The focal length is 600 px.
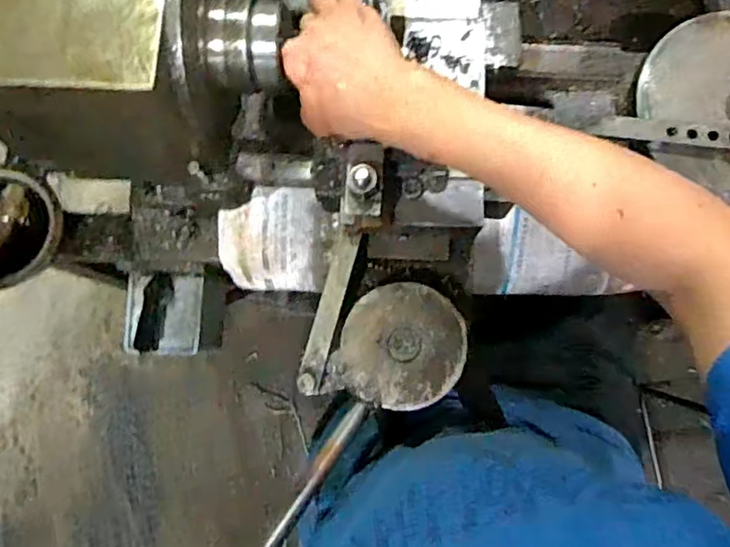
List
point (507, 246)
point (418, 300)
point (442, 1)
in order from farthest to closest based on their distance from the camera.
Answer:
1. point (507, 246)
2. point (442, 1)
3. point (418, 300)

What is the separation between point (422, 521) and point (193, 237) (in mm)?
446

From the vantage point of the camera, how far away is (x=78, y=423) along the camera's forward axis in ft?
4.495

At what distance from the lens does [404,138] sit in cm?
38.9

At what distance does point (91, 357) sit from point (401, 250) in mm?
1133

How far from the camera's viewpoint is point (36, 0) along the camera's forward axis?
0.394 m

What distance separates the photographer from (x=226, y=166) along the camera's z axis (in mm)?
559

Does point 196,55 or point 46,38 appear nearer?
point 46,38

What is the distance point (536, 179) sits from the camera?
0.354m

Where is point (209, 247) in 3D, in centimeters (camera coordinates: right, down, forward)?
(-17.5, -2.9, 68.8)

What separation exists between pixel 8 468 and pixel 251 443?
0.543m

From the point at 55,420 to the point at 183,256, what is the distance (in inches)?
35.58

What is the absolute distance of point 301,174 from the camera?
0.548 m

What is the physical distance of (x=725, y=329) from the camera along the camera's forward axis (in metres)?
0.302

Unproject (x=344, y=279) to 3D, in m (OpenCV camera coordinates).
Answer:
(-0.016, 0.005, 0.484)

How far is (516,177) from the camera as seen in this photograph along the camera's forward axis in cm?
36.1

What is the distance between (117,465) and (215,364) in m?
0.304

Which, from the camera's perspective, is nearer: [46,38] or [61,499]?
[46,38]

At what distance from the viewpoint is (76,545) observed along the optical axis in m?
1.318

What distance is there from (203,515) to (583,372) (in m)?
0.966

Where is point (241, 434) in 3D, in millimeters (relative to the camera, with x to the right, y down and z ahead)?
(-270, 355, 1345)

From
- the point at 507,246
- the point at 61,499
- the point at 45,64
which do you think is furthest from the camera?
the point at 61,499
